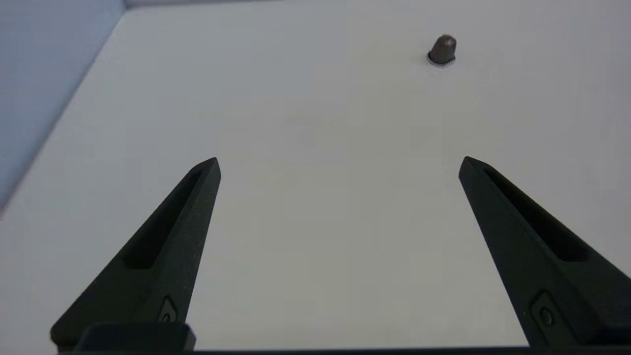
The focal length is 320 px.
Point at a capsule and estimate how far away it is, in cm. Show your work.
Pixel: (442, 50)
Endpoints: (431, 48), (455, 51)
Size in pixels = √((455 - 431)² + (51 - 48)²) = 24 px
Physical size ≈ 2.9 cm
Depth = focal length · physical size / size in pixels = 320 · 2.9 / 24 = 38.7 cm
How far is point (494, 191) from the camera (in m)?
0.096
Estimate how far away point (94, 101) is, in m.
0.401
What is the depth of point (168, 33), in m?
0.478
